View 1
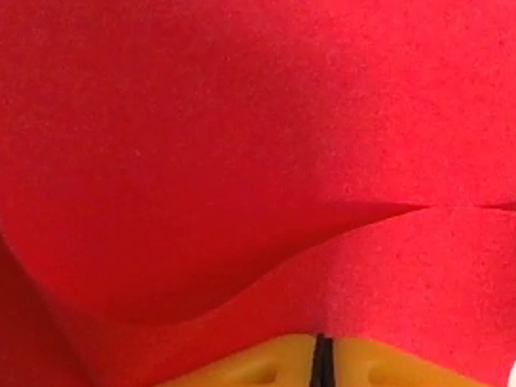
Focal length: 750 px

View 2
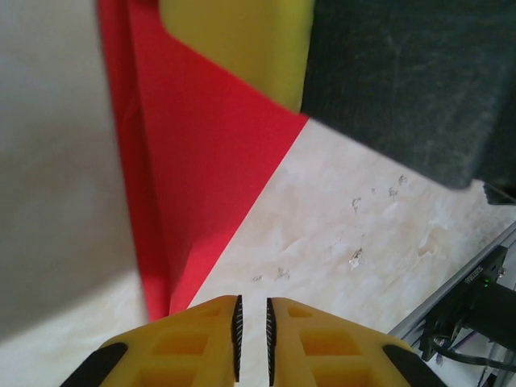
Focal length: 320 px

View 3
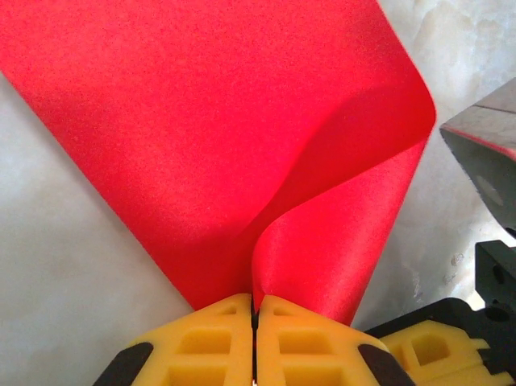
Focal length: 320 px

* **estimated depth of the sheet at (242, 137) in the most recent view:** 8.5 cm.
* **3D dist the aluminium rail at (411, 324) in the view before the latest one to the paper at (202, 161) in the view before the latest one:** 29.1 cm.
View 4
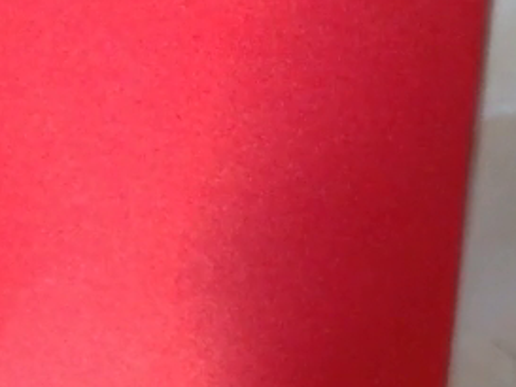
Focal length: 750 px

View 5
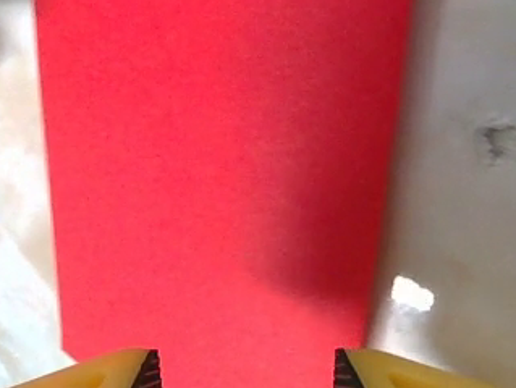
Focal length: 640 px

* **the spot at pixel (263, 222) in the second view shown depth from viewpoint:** 13.2 cm.
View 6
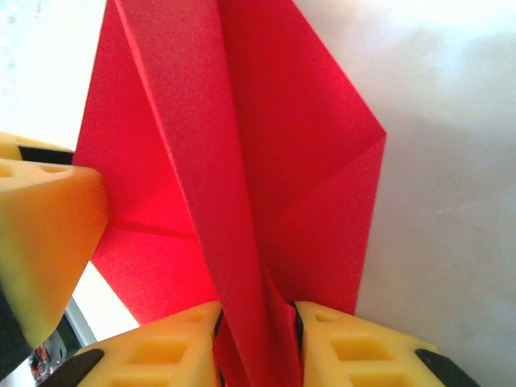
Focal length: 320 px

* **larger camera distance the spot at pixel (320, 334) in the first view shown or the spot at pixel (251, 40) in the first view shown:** The spot at pixel (320, 334) in the first view shown.
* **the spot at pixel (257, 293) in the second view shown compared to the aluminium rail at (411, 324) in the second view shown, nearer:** The spot at pixel (257, 293) in the second view shown.
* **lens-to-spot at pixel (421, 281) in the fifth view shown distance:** 9.9 cm.
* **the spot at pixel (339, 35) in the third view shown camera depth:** 9.6 cm.
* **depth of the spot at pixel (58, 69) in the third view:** 6.2 cm.
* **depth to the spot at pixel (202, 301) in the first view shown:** 8.1 cm.
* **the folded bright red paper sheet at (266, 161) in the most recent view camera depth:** 8.2 cm.
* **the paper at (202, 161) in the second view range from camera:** 10.4 cm.
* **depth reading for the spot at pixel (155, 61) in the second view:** 8.4 cm.
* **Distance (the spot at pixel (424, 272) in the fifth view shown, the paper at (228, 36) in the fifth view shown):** 5.1 cm.
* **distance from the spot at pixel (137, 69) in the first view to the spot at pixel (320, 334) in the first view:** 4.2 cm.
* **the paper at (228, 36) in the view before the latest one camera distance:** 11.1 cm.
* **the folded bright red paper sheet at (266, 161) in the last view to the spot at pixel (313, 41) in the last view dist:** 3.1 cm.
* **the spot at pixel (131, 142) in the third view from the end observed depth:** 9.2 cm.
